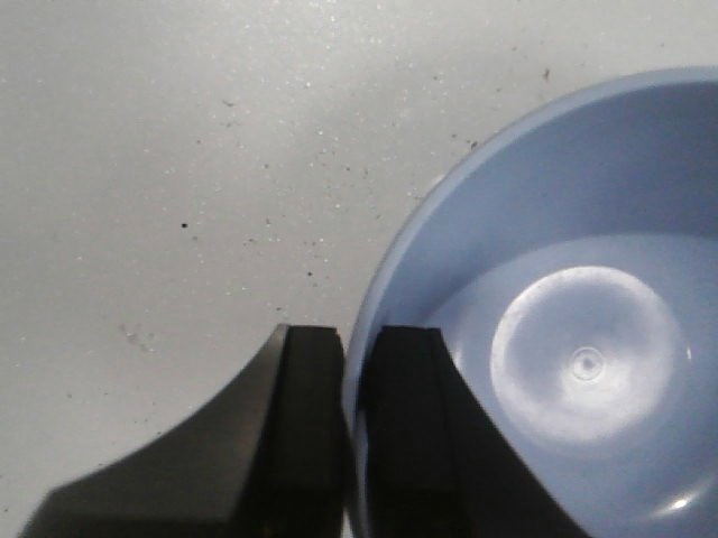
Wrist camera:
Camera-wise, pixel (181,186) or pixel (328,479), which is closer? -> pixel (328,479)
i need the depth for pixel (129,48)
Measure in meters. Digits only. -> 0.154
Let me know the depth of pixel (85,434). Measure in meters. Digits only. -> 0.157
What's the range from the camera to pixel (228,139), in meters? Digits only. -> 0.154
